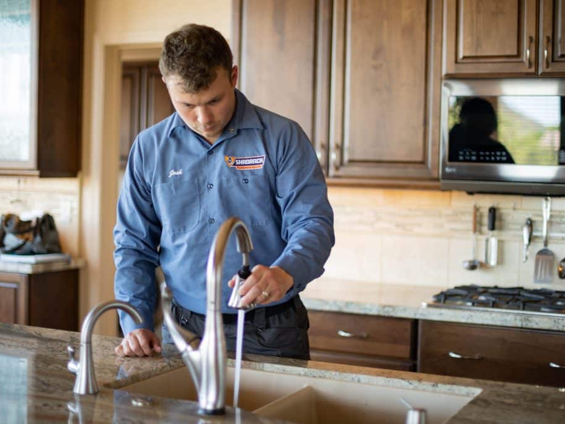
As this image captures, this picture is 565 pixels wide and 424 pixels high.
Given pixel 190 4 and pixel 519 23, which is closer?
pixel 519 23

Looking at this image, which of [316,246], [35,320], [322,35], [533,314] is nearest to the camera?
[316,246]

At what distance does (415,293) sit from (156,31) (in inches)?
77.9

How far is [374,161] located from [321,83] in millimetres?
425

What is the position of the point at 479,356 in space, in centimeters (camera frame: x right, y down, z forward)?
(74, 54, 279)

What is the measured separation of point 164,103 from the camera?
17.9ft

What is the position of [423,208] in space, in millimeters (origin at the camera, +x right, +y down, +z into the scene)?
(661, -18, 3478)

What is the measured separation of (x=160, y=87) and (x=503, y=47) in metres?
3.06

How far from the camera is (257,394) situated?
5.63ft

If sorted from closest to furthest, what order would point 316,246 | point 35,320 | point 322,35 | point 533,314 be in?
point 316,246 < point 533,314 < point 322,35 < point 35,320

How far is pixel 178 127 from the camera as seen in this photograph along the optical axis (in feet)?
6.82

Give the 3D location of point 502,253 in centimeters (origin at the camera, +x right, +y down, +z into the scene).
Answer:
(99, 19, 336)

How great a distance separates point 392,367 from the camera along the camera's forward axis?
2933 mm

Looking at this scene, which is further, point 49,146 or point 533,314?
point 49,146

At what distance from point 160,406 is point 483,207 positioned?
236 centimetres

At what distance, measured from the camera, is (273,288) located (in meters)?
1.51

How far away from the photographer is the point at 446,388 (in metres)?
1.56

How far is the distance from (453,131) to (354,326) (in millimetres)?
909

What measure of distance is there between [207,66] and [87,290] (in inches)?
110

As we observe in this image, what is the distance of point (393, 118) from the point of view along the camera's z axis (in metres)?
3.18

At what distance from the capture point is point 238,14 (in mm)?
3397

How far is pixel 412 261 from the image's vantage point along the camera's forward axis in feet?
11.5
